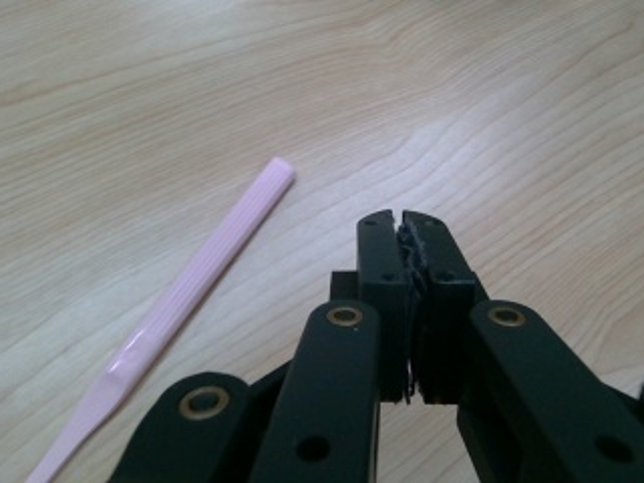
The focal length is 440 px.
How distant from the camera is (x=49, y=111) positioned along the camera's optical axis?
0.187 m

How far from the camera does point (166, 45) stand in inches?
7.90

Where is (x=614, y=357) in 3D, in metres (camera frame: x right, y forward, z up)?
(0.126, 0.178, -0.050)

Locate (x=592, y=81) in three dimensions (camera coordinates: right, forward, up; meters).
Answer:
(0.142, 0.218, 0.084)

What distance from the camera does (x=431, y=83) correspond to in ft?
0.682

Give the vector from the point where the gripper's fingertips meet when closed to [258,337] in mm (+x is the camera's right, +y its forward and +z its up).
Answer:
(-42, 58, -34)

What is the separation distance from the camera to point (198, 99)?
19.4cm

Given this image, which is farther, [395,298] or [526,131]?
[526,131]

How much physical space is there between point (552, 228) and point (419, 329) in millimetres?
142

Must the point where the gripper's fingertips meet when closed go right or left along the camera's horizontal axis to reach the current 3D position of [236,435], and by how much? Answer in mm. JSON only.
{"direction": "left", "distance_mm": 29}

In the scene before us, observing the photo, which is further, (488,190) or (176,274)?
(488,190)

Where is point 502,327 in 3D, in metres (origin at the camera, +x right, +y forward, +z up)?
(0.029, 0.068, -0.014)

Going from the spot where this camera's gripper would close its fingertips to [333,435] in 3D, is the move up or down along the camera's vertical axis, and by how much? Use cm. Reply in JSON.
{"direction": "down", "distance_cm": 2.1}

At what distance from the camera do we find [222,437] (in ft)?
0.177

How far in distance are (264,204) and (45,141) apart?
91mm

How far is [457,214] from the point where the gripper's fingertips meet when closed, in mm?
91

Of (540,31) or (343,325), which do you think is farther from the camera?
(540,31)

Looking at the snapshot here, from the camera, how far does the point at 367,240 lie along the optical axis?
91 millimetres

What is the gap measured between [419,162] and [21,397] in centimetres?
17.7

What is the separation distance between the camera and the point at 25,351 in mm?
161

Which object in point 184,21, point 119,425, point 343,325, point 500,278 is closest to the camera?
point 343,325

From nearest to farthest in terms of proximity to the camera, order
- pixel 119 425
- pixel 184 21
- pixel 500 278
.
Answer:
pixel 119 425 < pixel 500 278 < pixel 184 21

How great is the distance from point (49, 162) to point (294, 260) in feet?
0.344

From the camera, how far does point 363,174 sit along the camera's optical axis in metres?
0.191

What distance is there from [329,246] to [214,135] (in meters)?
0.068

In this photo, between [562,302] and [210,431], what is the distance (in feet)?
0.573

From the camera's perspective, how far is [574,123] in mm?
209
